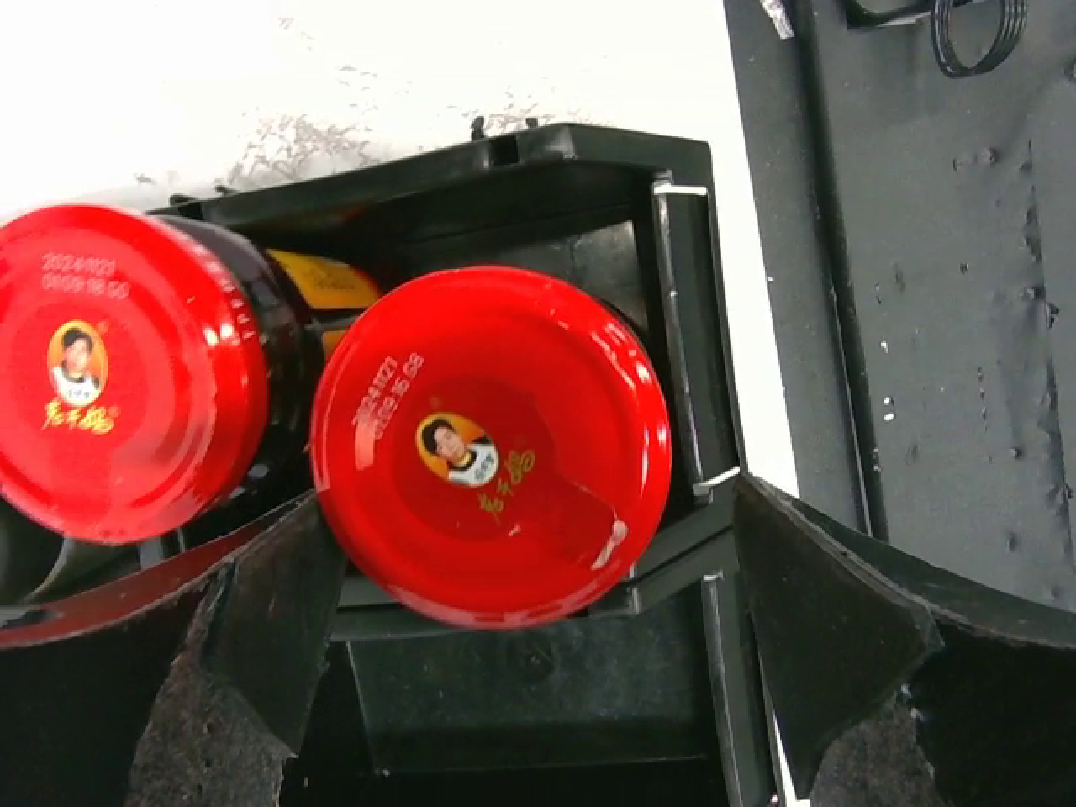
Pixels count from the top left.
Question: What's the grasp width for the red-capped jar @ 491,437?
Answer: 65 millimetres

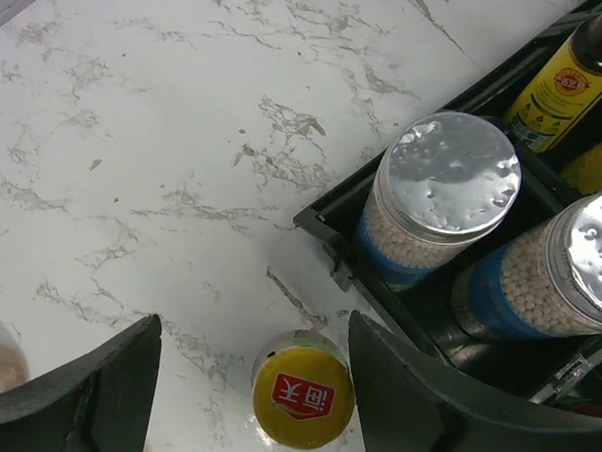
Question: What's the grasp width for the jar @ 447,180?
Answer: 55 millimetres

